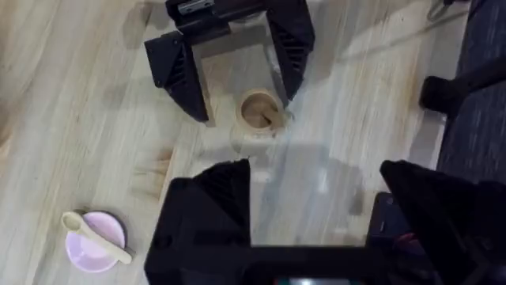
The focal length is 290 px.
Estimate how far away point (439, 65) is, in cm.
40.7
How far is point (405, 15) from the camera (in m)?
0.41
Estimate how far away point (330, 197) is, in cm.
39.1
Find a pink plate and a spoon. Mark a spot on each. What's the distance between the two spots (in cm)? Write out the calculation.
Pink plate: pixel (90, 258), depth ≈ 38.4 cm
Spoon: pixel (74, 224), depth ≈ 37.9 cm
Gap in the image plane ≈ 5.0 cm
Depth gap = 38.4 - 37.9 = 0.5 cm
Straight-line distance = √(gap in the image plane² + depth gap²) = √(5.0² + 0.5²) = 5.0 cm
